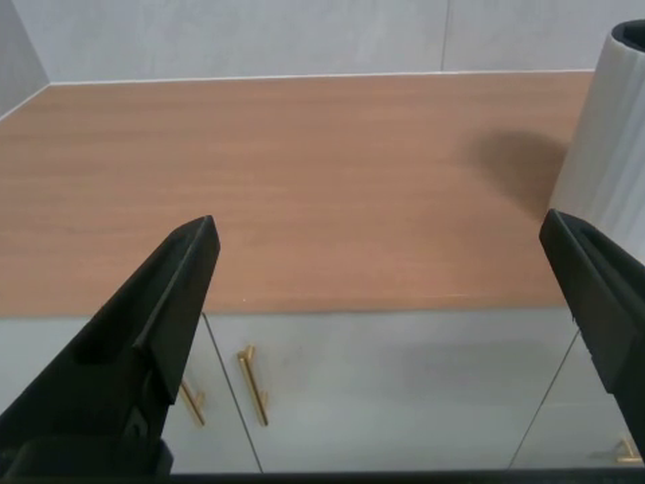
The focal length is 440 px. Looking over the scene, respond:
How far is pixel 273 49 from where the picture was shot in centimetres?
85.4

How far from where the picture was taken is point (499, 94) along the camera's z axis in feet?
2.55

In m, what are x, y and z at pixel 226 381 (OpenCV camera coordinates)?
(-0.114, 0.167, 0.530)

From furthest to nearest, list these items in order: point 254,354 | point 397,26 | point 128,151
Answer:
point 397,26 → point 128,151 → point 254,354

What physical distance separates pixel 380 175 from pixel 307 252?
0.572 ft

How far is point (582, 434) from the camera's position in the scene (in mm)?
649

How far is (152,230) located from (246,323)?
0.530 feet

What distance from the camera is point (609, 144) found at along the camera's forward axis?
1.235 feet

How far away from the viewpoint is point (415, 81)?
84.1 centimetres

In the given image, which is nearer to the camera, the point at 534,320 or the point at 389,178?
the point at 534,320

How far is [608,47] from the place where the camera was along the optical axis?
361 mm

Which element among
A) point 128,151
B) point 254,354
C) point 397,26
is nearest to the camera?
point 254,354

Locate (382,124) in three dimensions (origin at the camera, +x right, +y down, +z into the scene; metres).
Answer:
(0.096, -0.187, 0.694)

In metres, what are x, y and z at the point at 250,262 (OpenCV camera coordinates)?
(-0.073, 0.021, 0.454)

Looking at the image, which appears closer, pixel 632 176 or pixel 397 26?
pixel 632 176

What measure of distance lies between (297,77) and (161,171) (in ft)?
1.31

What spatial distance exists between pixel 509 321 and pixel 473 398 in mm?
171

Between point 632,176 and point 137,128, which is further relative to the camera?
point 137,128

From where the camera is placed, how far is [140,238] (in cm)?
49.9

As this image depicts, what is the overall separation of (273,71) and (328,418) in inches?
25.82

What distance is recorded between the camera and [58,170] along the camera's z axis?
63.0cm

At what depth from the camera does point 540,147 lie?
616 millimetres

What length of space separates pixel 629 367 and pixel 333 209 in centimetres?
44.3
